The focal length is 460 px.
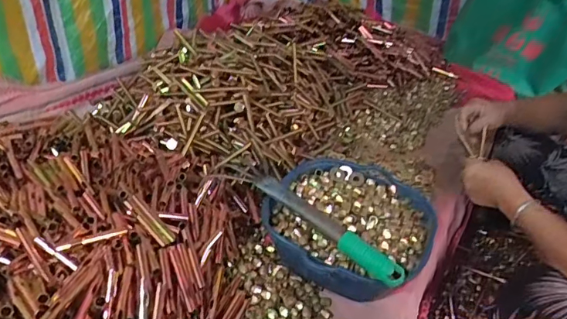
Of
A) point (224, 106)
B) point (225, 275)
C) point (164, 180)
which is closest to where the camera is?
point (225, 275)

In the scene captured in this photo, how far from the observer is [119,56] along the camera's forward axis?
1262 mm

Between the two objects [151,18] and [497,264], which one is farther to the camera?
[151,18]

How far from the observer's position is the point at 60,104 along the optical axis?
1008 mm

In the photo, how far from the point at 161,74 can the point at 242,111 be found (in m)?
0.171

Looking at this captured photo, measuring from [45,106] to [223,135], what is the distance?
0.456 m

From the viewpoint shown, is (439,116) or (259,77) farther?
(439,116)

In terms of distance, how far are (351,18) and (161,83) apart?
67.1cm

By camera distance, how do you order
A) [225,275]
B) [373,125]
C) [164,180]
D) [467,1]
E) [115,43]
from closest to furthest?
[225,275] → [164,180] → [373,125] → [115,43] → [467,1]

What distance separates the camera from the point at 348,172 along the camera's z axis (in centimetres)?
73.3

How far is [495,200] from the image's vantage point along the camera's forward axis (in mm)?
825

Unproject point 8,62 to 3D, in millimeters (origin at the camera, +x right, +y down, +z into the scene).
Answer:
(-605, -213, 1007)

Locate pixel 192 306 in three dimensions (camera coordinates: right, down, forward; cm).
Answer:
(-10.5, 17.0, 52.9)

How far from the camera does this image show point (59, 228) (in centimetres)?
57.4

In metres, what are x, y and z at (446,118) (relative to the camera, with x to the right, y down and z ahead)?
(0.387, -0.098, 1.089)

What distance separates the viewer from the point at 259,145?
31.70 inches

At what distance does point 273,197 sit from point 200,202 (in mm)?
118

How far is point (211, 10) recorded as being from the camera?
5.007 feet

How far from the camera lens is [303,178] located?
2.308 ft

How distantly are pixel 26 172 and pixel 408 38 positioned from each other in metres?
1.150

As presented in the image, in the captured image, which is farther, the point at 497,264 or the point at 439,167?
the point at 497,264

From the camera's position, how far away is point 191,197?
69.9cm

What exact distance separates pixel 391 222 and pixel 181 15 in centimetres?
102.5
